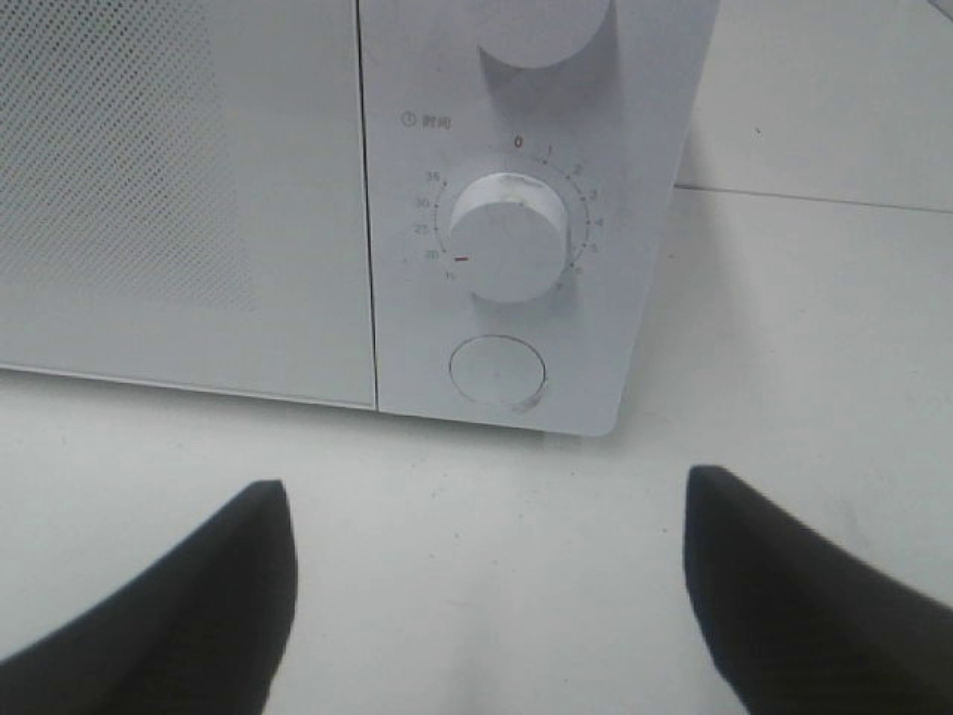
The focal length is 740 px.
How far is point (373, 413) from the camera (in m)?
0.311
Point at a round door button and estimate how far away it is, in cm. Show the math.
Location: (499, 374)
Edges: (450, 372), (544, 372)
Size in the image = 544 - 450 = 94 px
Physical size ~ 3.5 cm
Depth = focal length * physical size / size in the image = 740 * 3.5 / 94 = 27.6 cm
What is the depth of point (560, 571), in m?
0.261
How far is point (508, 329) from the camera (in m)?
0.260
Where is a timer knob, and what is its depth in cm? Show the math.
Location: (510, 237)
Edges: (508, 173), (508, 303)
Size in the image = 303 - 173 = 130 px
Physical size ~ 4.0 cm
Depth = focal length * physical size / size in the image = 740 * 4.0 / 130 = 22.8 cm
